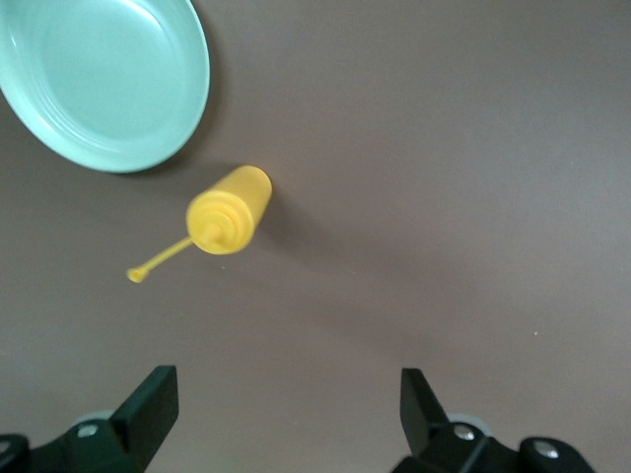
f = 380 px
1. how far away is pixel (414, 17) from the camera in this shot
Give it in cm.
Approximately 35.3 cm.
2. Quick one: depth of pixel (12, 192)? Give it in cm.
Close to 41.2 cm.
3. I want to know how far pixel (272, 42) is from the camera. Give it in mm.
361 mm, roughly.
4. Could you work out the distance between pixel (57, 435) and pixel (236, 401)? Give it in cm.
25.7 cm or so.
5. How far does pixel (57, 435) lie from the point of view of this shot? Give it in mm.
518 mm, roughly.
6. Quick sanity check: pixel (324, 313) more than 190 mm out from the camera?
Yes
